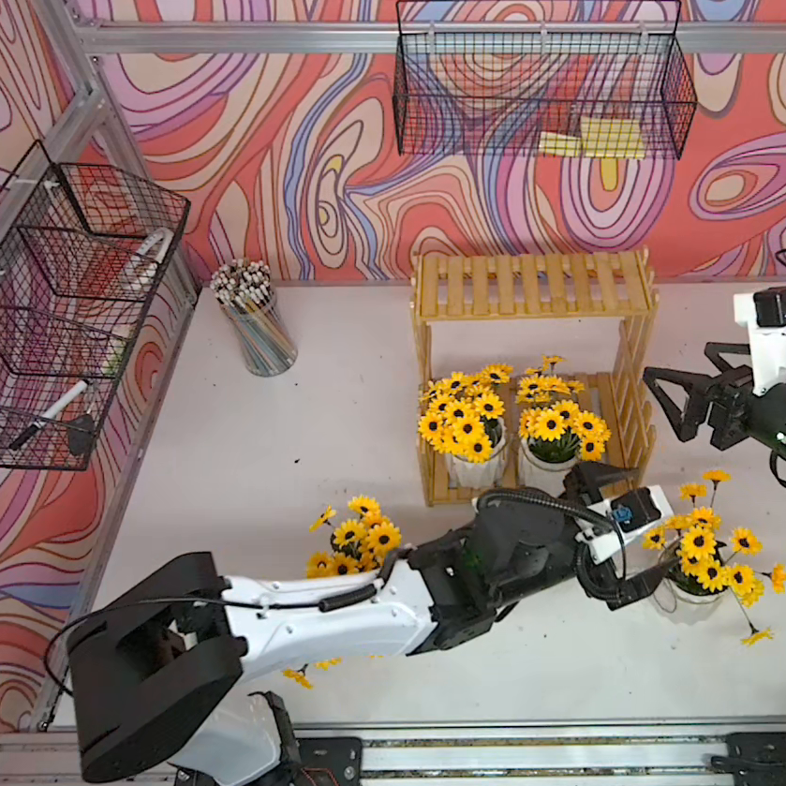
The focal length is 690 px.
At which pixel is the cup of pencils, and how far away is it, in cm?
(254, 289), 96.4 cm
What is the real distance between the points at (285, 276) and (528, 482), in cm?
61.9
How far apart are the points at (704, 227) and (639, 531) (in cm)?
72.4
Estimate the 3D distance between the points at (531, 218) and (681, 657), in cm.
70.7
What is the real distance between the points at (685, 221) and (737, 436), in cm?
63.4
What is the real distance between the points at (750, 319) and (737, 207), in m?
0.634
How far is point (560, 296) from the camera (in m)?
0.834
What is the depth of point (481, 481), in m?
0.919
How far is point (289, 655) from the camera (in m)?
0.474
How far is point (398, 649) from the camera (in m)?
0.562
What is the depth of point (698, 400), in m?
0.599
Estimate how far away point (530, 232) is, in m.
1.199
